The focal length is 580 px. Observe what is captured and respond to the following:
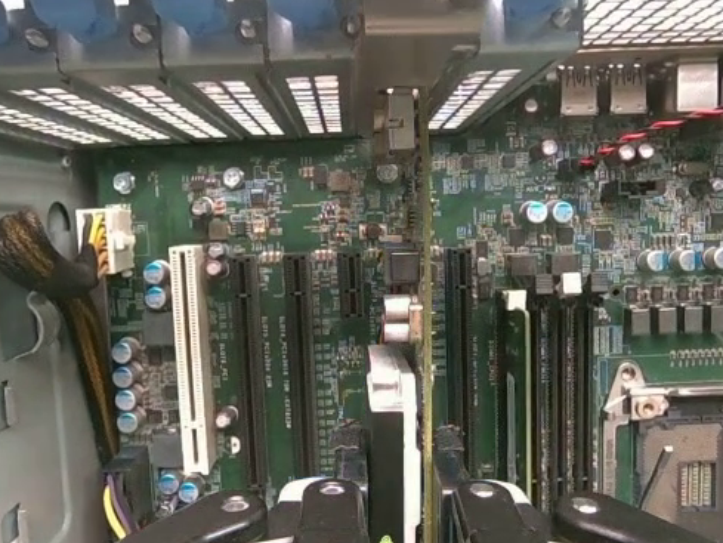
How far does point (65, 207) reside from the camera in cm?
21.0

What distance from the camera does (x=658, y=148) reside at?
0.729ft

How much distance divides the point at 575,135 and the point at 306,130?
10.2cm

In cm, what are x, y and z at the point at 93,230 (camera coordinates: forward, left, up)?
(19.5, 9.0, 1.4)

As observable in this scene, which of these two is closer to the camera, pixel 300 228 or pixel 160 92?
pixel 160 92

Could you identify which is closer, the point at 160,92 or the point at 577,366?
the point at 160,92

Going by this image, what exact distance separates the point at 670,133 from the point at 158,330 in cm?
20.9

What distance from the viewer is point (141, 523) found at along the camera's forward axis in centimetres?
21.4

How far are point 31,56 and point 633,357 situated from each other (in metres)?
0.22

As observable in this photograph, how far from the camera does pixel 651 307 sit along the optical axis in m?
0.23

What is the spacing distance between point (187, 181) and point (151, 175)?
0.01m

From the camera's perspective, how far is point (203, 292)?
8.67 inches

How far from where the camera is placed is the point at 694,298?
22.8 centimetres

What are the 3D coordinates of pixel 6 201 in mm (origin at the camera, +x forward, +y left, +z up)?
(175, 108, 21)

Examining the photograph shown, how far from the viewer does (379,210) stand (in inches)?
8.80

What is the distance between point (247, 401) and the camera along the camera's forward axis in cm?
22.7

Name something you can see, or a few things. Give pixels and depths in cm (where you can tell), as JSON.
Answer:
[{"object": "gpu", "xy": [392, 419]}, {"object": "green motherboard", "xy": [599, 278], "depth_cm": 20.8}]

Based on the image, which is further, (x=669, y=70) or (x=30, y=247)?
(x=669, y=70)
